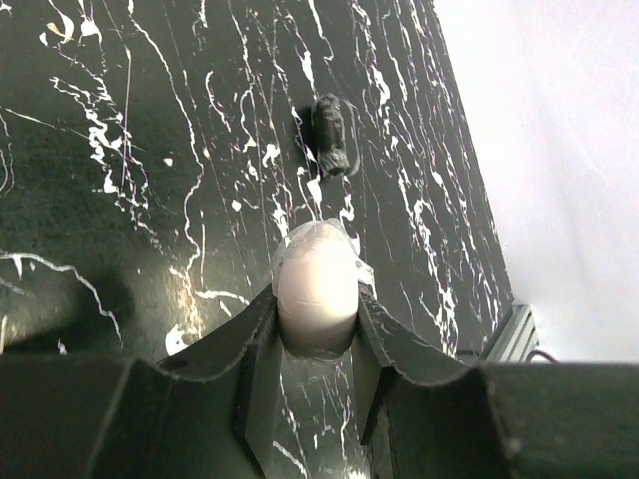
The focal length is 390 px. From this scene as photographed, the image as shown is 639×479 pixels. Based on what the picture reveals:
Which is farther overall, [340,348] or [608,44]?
[608,44]

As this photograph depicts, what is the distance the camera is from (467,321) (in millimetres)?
488

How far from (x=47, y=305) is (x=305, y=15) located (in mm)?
304

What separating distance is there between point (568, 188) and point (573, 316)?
0.745 ft

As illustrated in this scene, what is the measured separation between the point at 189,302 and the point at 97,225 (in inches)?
2.36

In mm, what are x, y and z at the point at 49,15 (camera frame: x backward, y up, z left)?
(-183, 105, 127)

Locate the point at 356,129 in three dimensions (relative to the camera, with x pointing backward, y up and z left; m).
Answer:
(-0.370, 0.104, -0.035)

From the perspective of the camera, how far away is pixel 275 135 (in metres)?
0.28

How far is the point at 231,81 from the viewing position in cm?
26.1

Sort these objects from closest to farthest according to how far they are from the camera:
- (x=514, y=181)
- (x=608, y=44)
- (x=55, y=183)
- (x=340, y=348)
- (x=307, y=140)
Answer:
(x=340, y=348), (x=55, y=183), (x=307, y=140), (x=608, y=44), (x=514, y=181)

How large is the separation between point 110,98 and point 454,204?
1.422 feet

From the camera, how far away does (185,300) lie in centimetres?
20.9

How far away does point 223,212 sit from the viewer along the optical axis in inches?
9.36

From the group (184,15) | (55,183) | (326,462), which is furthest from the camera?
(326,462)

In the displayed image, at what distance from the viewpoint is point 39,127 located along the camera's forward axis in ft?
0.56

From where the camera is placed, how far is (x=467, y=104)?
64.1cm

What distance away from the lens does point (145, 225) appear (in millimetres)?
199

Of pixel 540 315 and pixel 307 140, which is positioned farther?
pixel 540 315

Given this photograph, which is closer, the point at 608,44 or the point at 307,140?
the point at 307,140

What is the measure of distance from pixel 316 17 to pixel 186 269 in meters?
0.27

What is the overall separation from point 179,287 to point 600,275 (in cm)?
68.0

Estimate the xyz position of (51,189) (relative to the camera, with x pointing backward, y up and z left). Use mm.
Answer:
(-170, 22, 118)

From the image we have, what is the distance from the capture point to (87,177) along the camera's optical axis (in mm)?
182
